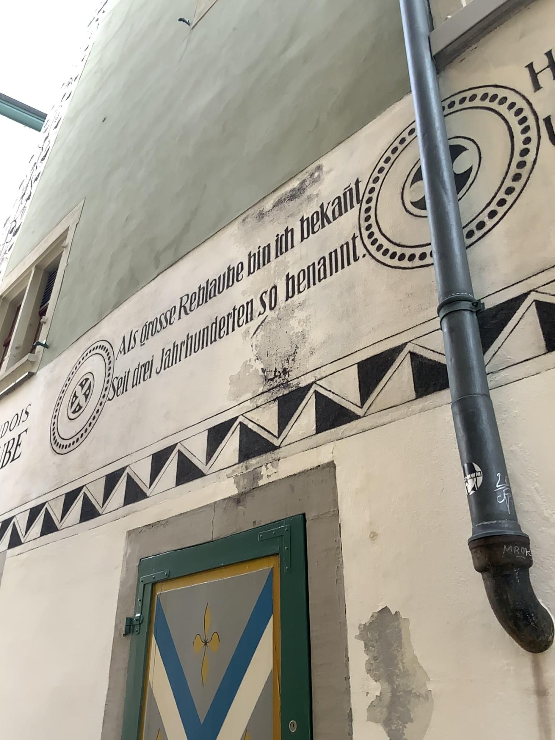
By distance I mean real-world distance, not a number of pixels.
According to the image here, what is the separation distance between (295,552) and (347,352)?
0.70 meters

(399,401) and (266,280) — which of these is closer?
(399,401)

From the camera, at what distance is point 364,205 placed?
7.89 feet

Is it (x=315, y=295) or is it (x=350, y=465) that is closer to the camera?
(x=350, y=465)

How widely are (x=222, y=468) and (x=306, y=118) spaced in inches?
67.9

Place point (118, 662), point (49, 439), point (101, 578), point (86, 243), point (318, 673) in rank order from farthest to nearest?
1. point (86, 243)
2. point (49, 439)
3. point (101, 578)
4. point (118, 662)
5. point (318, 673)

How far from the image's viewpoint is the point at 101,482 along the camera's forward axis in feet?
10.1

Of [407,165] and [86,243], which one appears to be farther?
[86,243]

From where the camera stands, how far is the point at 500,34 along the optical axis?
217cm

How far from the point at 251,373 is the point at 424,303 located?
0.83 m

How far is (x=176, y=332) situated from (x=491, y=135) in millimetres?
1721

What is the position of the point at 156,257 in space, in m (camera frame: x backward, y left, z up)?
(-3.60, 0.70, 0.61)

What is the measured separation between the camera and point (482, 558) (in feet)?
4.57

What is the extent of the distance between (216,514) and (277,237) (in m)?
1.23

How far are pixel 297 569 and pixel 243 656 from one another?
1.11 ft

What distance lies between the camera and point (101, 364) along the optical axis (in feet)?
11.9

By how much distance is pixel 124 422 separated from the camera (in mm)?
3166

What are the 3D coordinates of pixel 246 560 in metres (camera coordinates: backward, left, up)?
(-2.15, 0.11, -0.69)

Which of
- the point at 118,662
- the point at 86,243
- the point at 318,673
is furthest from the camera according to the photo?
the point at 86,243

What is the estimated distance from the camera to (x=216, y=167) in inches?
139

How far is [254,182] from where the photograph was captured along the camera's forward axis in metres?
3.12

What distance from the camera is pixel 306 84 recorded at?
3.12 m

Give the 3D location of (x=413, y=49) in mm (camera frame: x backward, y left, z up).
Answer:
(-2318, -515, 1177)
